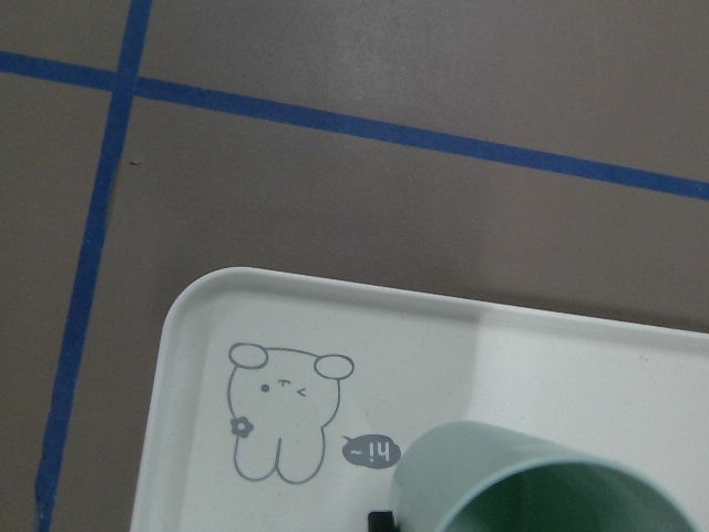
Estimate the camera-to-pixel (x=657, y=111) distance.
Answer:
0.283 meters.
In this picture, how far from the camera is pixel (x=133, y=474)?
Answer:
0.238 meters.
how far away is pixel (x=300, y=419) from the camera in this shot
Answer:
0.246 meters.
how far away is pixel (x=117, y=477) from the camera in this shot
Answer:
0.237 meters.
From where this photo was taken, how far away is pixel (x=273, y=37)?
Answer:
0.259 meters.
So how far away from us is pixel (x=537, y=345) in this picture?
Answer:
0.264 meters.
